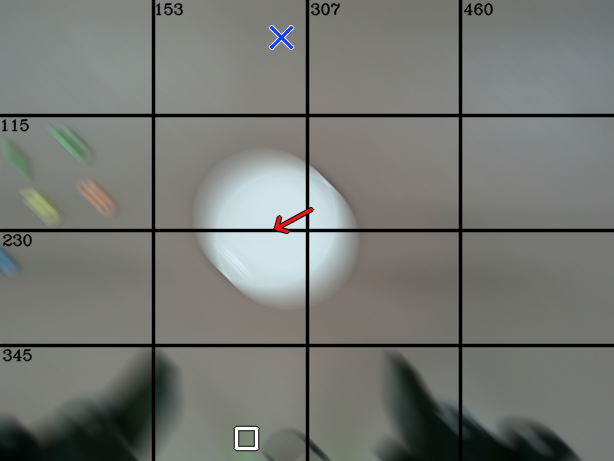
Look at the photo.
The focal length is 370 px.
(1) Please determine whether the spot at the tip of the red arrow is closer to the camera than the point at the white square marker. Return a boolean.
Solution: true
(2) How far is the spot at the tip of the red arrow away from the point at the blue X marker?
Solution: I'd say 9.8 inches.
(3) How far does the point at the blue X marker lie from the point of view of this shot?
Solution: The point at the blue X marker sits about 18.4 inches away.
